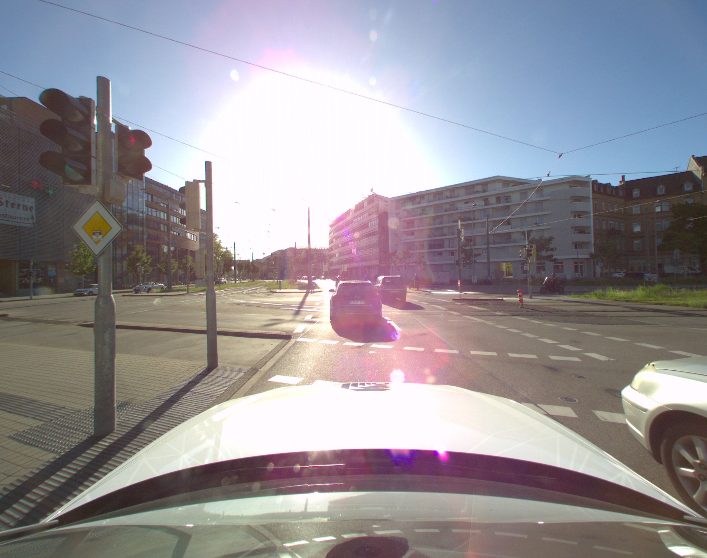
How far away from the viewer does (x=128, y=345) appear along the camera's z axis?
7.34 metres

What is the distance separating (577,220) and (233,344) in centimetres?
6302

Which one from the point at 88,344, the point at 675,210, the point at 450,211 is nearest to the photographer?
the point at 88,344

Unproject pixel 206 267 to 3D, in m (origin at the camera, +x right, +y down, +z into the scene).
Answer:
(-2.62, -0.21, 5.35)

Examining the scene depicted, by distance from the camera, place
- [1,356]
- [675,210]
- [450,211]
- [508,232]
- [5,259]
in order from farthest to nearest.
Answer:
[450,211] → [508,232] → [675,210] → [5,259] → [1,356]

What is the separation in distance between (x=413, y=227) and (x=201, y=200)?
69932mm

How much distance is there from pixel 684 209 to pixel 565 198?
15.2m

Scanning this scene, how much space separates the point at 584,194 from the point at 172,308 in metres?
64.8

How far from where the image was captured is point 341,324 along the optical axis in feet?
32.2

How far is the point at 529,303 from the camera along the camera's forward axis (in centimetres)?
1564

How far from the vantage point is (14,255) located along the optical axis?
1533 inches

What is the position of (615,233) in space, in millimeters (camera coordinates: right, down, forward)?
(50012, -8473, 54348)

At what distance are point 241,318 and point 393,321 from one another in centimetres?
636

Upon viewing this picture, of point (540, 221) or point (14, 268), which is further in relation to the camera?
point (540, 221)

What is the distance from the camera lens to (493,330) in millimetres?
8229

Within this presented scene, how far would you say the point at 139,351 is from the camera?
6.84 m

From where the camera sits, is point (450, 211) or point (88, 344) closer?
point (88, 344)

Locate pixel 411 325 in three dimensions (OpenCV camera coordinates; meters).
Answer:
(1.87, 1.45, 9.29)

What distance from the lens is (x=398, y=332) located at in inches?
317

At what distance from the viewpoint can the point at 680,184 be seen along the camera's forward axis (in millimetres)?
54656

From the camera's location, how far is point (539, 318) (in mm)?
10452

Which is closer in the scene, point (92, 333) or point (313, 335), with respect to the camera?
point (313, 335)

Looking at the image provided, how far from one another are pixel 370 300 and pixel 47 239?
5527cm
